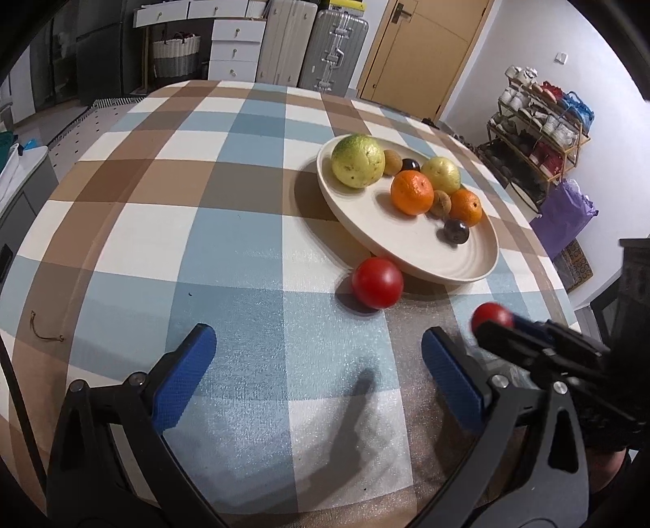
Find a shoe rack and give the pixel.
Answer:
[540, 122]

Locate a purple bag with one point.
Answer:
(565, 215)

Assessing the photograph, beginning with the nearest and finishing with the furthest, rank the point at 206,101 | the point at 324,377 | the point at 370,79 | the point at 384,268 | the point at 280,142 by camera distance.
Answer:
the point at 324,377
the point at 384,268
the point at 280,142
the point at 206,101
the point at 370,79

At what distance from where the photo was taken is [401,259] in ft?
0.491

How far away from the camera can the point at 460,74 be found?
5.516ft

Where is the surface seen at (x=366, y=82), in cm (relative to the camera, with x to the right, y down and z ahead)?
(43.9, -156.0, 185.7)

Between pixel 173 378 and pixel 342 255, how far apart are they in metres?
0.135

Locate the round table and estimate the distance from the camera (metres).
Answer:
(228, 228), 0.166 metres

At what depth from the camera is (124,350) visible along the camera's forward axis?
0.097 metres

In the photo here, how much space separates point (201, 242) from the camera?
0.153 meters

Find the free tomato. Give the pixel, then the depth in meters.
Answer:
(378, 281), 0.139 meters

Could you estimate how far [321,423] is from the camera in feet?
0.346

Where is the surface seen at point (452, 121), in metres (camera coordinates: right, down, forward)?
(1.367, -1.349, 2.016)

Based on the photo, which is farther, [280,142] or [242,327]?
[280,142]

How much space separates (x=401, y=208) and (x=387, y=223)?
0.071 feet

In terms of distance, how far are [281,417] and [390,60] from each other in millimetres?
2473

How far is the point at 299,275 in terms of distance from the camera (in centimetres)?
15.8

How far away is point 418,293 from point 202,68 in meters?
1.988

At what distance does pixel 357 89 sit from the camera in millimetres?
1926

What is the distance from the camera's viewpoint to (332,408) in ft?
0.367

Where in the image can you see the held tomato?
[492,317]

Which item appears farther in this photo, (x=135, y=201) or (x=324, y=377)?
(x=135, y=201)
